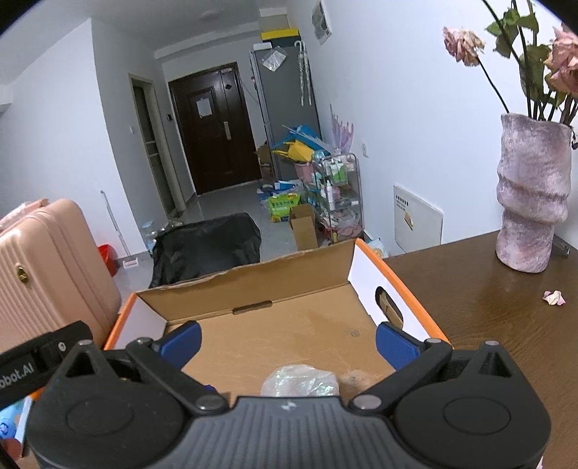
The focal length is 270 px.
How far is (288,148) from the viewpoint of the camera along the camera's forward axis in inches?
98.07

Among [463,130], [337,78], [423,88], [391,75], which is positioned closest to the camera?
[463,130]

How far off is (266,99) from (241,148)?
1.936 meters

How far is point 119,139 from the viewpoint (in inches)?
82.84

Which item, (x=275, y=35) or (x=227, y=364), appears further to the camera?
(x=275, y=35)

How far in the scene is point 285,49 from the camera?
2099mm

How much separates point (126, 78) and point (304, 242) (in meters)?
2.840

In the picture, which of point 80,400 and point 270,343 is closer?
point 80,400

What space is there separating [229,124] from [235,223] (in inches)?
143.98

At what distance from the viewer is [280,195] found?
8.213 feet

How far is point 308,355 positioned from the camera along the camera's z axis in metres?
0.292

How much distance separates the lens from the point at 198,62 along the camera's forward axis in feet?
10.880

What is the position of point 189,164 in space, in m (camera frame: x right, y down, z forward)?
(-1.717, -1.643, 4.172)

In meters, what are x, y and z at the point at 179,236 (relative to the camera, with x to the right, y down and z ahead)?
(-0.483, -0.108, 1.110)

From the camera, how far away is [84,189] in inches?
80.85

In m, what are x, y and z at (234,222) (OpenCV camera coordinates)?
(-0.220, -0.152, 1.058)

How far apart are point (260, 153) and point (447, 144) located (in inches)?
143.92

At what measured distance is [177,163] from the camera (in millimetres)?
3786

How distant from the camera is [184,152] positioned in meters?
4.042

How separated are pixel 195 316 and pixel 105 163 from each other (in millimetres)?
2495

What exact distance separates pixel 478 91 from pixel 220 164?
4295mm

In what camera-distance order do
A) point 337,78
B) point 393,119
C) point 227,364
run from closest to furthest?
point 227,364 → point 393,119 → point 337,78

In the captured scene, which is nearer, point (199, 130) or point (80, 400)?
point (80, 400)
